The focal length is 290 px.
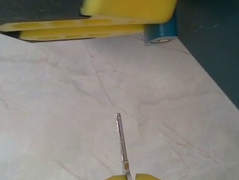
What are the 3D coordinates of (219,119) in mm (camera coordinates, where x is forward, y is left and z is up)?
(157, -56, -16)

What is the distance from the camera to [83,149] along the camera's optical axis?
0.593ft

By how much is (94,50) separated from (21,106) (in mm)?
69

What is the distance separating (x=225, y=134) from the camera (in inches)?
6.00

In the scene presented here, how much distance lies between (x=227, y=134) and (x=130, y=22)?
0.291ft

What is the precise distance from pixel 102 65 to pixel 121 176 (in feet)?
0.40

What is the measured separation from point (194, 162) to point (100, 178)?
5.6 cm

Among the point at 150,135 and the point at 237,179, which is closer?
the point at 237,179

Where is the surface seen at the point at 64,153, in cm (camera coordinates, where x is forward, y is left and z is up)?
(18.4, 3.5, -4.0)

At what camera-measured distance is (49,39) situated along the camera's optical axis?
0.13 m

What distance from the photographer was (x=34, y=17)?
8.4 centimetres

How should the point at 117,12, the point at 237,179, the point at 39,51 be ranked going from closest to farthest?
1. the point at 117,12
2. the point at 237,179
3. the point at 39,51

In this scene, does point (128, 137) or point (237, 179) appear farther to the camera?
point (128, 137)

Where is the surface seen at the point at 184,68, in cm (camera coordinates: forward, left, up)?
(17.7, -4.0, 1.3)

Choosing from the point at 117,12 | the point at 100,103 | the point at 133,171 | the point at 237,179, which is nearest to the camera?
the point at 117,12

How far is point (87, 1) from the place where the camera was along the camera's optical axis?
85 mm

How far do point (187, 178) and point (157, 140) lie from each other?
1.05 inches

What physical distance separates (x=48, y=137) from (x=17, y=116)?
0.113 feet

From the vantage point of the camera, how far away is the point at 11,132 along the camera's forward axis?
0.682 feet

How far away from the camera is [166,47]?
0.19 m

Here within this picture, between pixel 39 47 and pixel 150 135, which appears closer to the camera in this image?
pixel 150 135

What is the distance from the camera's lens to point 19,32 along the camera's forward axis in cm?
12.1

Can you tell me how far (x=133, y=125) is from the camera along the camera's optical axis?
174mm
